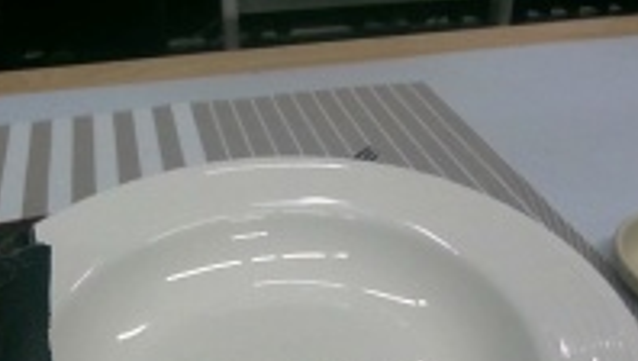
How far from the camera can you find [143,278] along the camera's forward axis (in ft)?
0.831

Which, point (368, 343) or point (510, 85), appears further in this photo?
point (510, 85)

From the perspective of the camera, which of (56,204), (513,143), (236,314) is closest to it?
(236,314)

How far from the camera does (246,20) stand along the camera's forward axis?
71.53 inches

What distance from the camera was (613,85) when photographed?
46.2 cm

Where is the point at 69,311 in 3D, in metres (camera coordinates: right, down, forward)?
(-0.083, 0.044, 0.231)

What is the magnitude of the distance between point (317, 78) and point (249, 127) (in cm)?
8.1

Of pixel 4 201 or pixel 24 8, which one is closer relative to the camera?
pixel 4 201

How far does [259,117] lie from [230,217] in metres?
0.145

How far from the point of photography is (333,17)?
6.136ft

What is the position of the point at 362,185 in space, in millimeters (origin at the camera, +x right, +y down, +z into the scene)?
(18, 2, 286)

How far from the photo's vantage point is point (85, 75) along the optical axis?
1.690 feet

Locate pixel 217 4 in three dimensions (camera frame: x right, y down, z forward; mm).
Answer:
(-249, -429, 1755)

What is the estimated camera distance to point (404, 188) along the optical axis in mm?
282

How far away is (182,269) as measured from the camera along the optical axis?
0.856 ft

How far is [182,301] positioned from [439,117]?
8.57 inches

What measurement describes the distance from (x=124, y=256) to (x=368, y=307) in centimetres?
9.1

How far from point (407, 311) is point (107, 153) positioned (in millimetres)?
199

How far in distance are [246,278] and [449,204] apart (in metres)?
0.084

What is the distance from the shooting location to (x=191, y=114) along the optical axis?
0.414 metres

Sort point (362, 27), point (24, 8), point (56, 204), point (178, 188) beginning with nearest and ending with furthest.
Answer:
point (178, 188) → point (56, 204) → point (24, 8) → point (362, 27)

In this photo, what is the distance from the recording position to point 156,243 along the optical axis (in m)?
0.262

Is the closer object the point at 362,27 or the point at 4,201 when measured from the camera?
the point at 4,201
